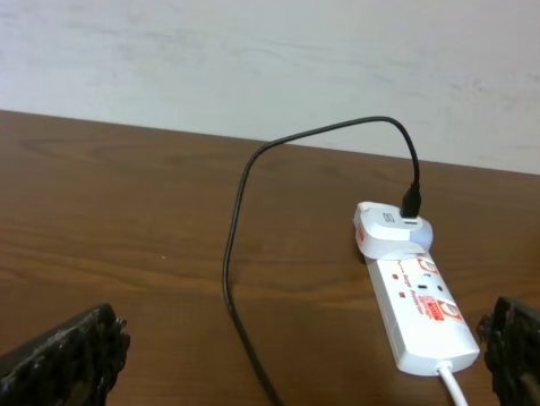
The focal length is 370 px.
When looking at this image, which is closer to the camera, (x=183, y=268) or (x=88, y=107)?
(x=183, y=268)

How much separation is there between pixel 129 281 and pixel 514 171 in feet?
2.11

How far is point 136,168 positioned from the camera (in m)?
0.50

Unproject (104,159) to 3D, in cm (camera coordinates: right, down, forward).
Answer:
(-22.2, -5.9, 51.2)

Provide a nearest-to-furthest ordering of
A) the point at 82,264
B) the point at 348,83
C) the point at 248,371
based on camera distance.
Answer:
the point at 248,371 < the point at 82,264 < the point at 348,83

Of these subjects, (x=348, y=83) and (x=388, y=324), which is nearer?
(x=388, y=324)

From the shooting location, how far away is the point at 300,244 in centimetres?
39.0

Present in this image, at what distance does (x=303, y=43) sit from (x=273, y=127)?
0.14 meters

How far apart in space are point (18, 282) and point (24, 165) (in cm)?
22.1

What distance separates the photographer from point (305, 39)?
536 millimetres

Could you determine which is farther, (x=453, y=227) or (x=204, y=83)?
(x=204, y=83)

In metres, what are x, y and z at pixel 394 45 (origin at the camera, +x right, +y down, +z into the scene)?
(0.187, -0.236, 0.537)

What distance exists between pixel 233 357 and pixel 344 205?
254mm

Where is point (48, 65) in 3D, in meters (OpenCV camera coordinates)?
(-0.330, -0.206, 0.569)

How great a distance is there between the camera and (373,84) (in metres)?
0.57

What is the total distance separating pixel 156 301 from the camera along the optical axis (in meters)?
0.31

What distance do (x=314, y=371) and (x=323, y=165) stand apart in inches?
13.76

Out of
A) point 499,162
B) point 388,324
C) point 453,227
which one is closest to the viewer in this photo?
point 388,324

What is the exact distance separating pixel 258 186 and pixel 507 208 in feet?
1.17

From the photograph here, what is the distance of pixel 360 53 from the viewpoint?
544 mm

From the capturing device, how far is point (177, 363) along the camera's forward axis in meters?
0.26

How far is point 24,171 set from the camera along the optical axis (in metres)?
0.47

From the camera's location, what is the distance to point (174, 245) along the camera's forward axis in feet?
1.22
